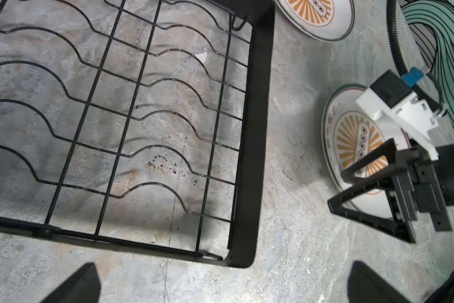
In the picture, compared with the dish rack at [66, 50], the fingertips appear lower.
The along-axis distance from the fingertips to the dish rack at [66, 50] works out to 19.5 centimetres.
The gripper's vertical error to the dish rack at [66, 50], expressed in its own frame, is 3.6 centimetres up.
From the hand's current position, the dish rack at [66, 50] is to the left.
